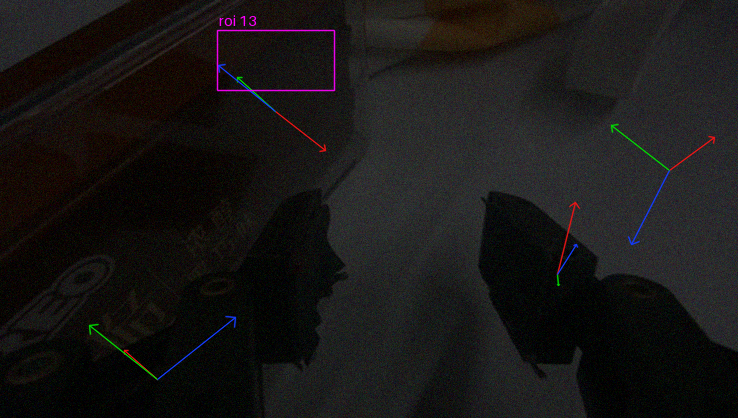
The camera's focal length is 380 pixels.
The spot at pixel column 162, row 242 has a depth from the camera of 3.3 inches.
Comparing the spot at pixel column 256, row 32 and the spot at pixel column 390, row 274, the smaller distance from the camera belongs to the spot at pixel column 256, row 32.
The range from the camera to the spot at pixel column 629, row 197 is 5.4 inches.
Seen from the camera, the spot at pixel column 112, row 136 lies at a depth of 2.7 inches.
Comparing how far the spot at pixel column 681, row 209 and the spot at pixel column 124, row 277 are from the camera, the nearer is the spot at pixel column 124, row 277.
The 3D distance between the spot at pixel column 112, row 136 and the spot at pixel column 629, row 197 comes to 6.2 inches.
